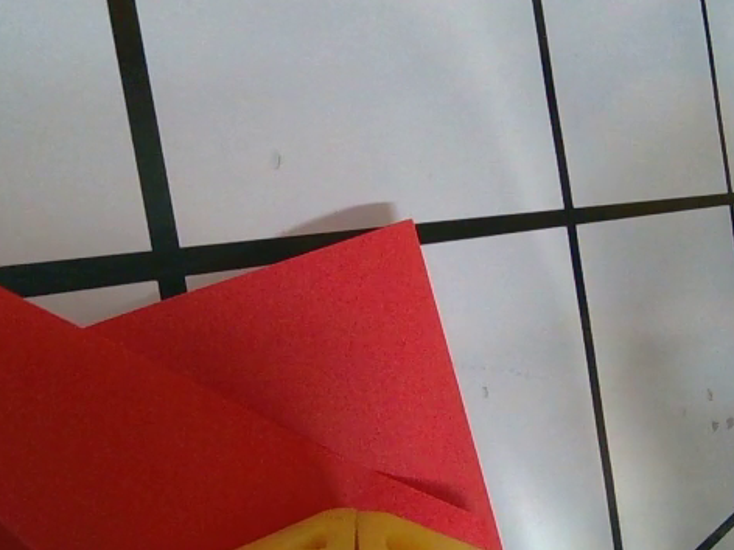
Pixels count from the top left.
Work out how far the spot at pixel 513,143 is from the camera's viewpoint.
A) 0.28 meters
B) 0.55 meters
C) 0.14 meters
C) 0.14 meters
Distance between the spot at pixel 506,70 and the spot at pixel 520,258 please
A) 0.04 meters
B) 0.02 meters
A) 0.04 meters
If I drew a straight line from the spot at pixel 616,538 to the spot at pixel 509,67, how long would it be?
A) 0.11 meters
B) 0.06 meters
A) 0.11 meters
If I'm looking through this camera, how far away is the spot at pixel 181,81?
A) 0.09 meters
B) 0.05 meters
A) 0.09 meters
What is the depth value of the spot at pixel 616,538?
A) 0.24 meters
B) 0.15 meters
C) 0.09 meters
B) 0.15 meters
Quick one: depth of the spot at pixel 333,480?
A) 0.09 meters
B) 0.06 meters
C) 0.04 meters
A) 0.09 meters
